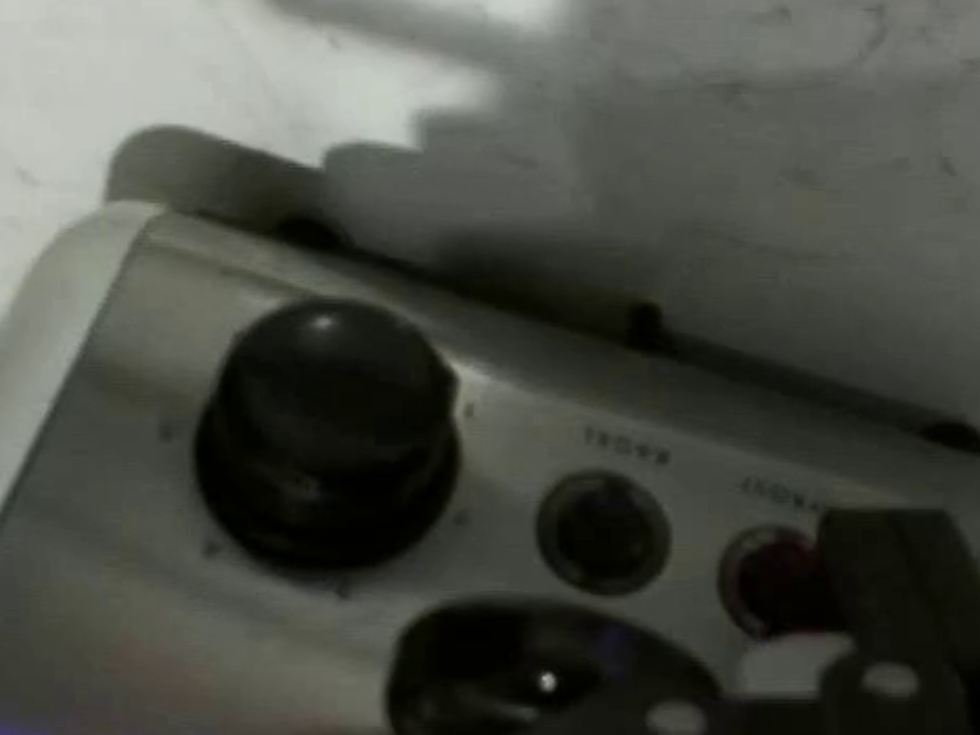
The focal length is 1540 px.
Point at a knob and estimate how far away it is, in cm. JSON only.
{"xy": [325, 424], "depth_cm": 16.6}
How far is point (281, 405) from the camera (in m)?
0.166
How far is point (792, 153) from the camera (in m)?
0.197
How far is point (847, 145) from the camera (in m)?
0.194
